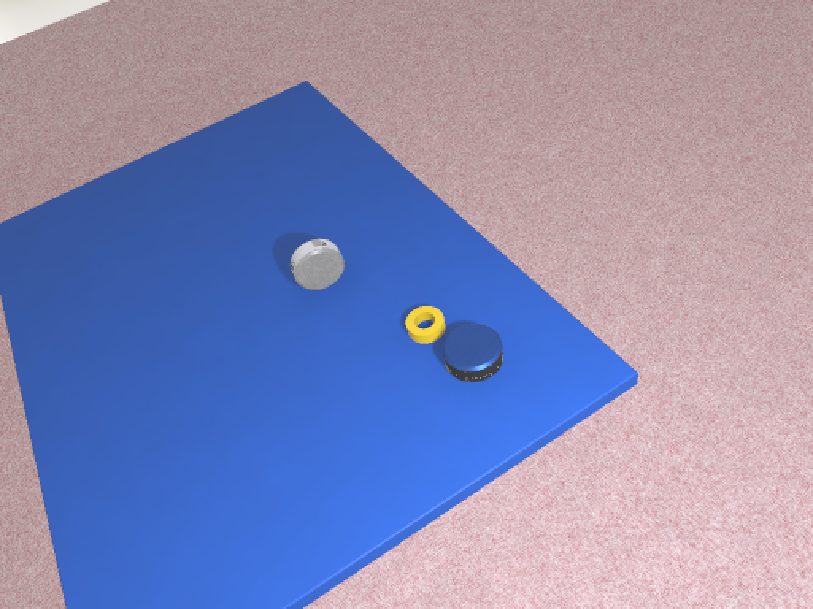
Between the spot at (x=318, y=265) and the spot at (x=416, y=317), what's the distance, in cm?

Approx. 18.9 centimeters.

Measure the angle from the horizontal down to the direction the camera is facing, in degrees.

Approx. 47 degrees.

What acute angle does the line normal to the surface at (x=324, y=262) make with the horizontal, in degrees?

Approx. 0 degrees.

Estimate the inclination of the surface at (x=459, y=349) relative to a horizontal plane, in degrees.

Approx. 0 degrees.

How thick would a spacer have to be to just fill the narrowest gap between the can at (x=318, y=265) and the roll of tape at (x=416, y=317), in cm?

Approx. 15.4 centimeters.

